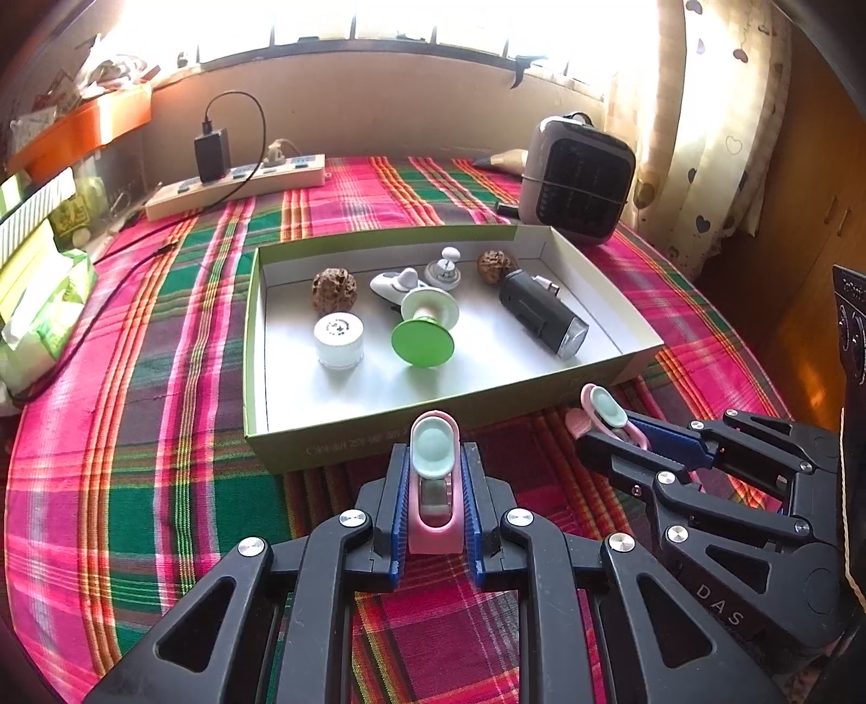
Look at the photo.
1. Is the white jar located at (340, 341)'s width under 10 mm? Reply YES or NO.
NO
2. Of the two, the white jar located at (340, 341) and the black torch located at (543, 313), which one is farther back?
the black torch
